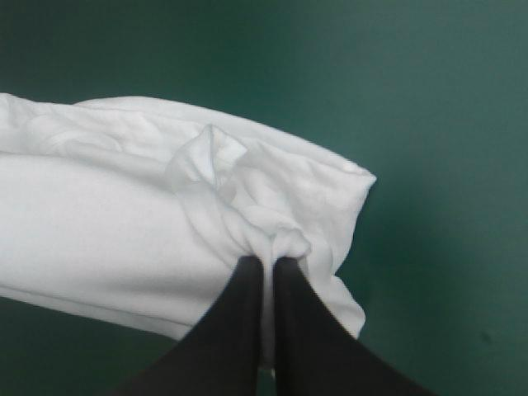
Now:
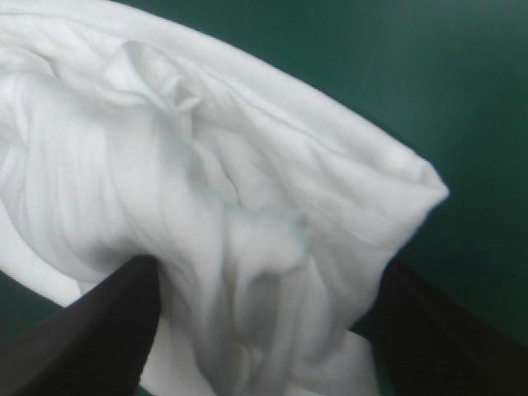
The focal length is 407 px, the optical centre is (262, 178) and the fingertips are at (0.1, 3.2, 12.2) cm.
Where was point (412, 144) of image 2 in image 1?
[355, 160]
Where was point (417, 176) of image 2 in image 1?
[360, 172]
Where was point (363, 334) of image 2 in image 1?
[341, 277]
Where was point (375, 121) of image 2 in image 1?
[337, 151]
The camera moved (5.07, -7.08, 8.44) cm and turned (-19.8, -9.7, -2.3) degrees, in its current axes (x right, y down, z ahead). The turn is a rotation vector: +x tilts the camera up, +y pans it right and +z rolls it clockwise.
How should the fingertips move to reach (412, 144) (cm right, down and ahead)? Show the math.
In image 1: (355, 160)
Lens distortion: small
Corrected for the turn = (355, 160) rotated by (19.8, 9.7, 2.3) degrees = (447, 11)
Disparity in y = 11 - 144 = -133 px
Pixels from centre = 11 - 178 = -167 px
Depth = (focal length × move down - pixels from centre × move ahead) / disparity = (407 × (-7.08) - (-167) × 8.44) / (-133) = (-2881.56 - (-1409.48)) / (-133) = -1472.08 / (-133) = 11.1 cm
Right of the camera = (x - centre x) × depth / focal length = (412 - 262) × 11.1 / 407 = 4.1 cm
Down from the camera = (y - centre y) × depth / focal length = (144 - 178) × 11.1 / 407 = -0.9 cm
Offset = (right, down, depth) - fingertips = (4.1, -0.9, 11.1) - (0.1, 3.2, 12.2) = (4.0, -4.1, -1.1) cm
Between the fingers? no
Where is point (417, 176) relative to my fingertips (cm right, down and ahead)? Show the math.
In image 1: (360, 172)
Lens distortion: small
Corrected for the turn = (360, 172) rotated by (19.8, 9.7, 2.3) degrees = (450, 25)
Disparity in y = 25 - 176 = -151 px
Pixels from centre = 25 - 178 = -153 px
Depth = (focal length × move down - pixels from centre × move ahead) / disparity = (407 × (-7.08) - (-153) × 8.44) / (-151) = (-2881.56 - (-1291.32)) / (-151) = -1590.24 / (-151) = 10.5 cm
Right of the camera = (x - centre x) × depth / focal length = (417 - 262) × 10.5 / 407 = 4.0 cm
Down from the camera = (y - centre y) × depth / focal length = (176 - 178) × 10.5 / 407 = -0.1 cm
Offset = (right, down, depth) - fingertips = (4.0, -0.1, 10.5) - (0.1, 3.2, 12.2) = (3.9, -3.3, -1.7) cm
Between the fingers? no
